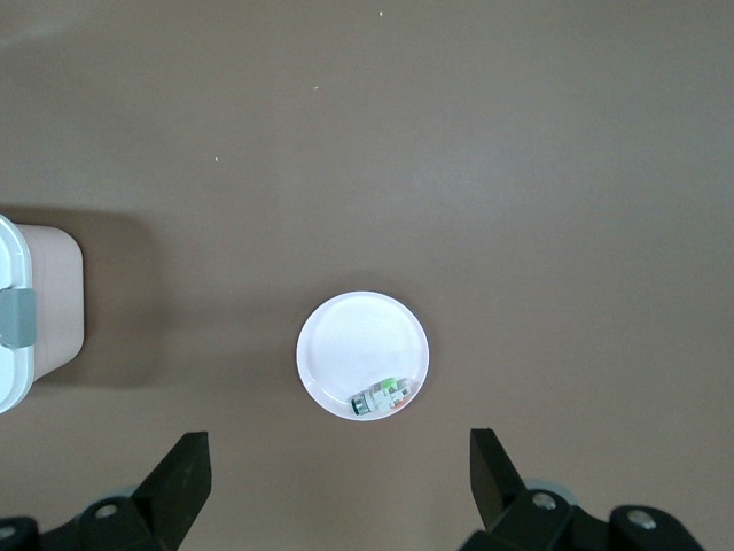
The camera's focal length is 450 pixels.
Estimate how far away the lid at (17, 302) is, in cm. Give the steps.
Actual size ≈ 19.6 cm
Edges: (17, 229), (17, 402)
Size in pixels = 402 - 229 = 173 px
Distance = focal length * actual size / size in pixels = 450 * 19.6 / 173 = 51.0 cm
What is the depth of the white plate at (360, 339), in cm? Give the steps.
Actual size ≈ 18.3 cm
Edges: (297, 356), (428, 356)
Size in pixels = 428 - 297 = 131 px
Distance = focal length * actual size / size in pixels = 450 * 18.3 / 131 = 62.9 cm
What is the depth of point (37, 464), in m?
0.66
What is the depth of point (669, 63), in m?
0.58
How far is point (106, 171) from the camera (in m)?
0.61
